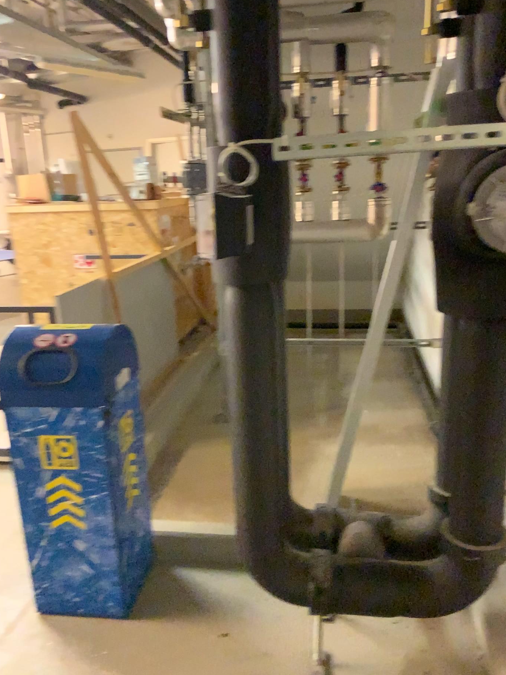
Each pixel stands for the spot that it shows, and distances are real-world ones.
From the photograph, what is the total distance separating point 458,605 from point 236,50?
1673mm

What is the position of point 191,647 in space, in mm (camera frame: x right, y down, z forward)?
(-212, 1070, 2049)

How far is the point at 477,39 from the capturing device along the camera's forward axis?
4.66 ft

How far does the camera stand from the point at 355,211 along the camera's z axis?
134 inches

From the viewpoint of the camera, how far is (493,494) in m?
1.65

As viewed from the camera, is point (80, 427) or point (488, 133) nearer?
point (488, 133)

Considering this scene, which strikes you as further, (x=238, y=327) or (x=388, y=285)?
(x=388, y=285)

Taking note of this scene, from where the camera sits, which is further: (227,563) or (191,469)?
(191,469)

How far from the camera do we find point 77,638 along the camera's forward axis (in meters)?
2.12

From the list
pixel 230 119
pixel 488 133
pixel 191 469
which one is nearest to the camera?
pixel 488 133

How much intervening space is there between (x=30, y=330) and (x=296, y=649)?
1433 millimetres

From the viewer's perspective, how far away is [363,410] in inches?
151

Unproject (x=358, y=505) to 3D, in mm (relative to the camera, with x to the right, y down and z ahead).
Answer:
(491, 784, 2766)

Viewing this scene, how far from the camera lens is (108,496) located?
2.10 metres

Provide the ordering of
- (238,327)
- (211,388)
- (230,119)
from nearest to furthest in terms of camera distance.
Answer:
(230,119), (238,327), (211,388)

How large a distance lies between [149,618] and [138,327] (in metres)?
2.44

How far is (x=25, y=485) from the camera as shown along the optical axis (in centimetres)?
209

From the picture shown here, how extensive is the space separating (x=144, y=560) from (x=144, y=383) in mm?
2051

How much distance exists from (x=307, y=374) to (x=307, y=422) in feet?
1.28

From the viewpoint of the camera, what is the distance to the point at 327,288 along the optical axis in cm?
367

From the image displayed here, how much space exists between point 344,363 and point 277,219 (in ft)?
8.23

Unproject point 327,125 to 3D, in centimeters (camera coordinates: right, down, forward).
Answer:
(50, -142, 395)

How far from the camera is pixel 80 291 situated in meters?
3.60
